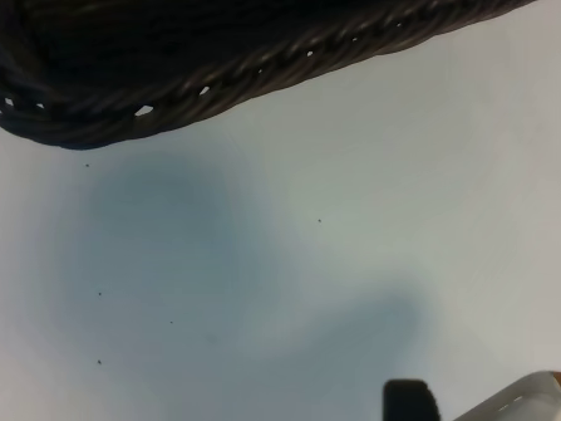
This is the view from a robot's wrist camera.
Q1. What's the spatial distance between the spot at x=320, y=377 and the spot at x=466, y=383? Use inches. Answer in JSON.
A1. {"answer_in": 3.6}

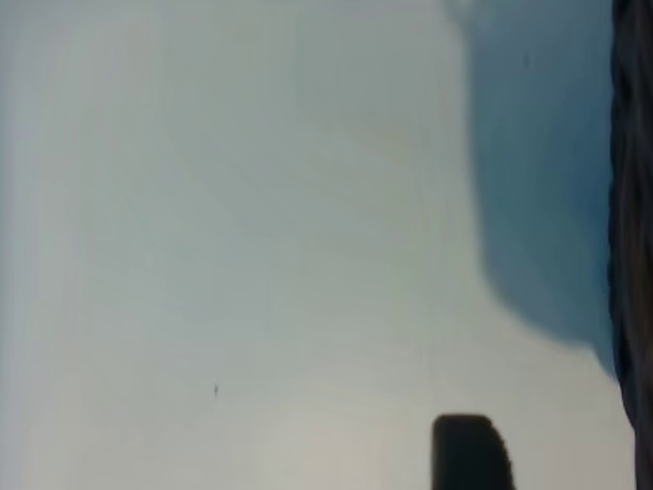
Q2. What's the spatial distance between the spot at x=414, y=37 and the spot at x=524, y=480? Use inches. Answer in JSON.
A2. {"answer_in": 4.8}

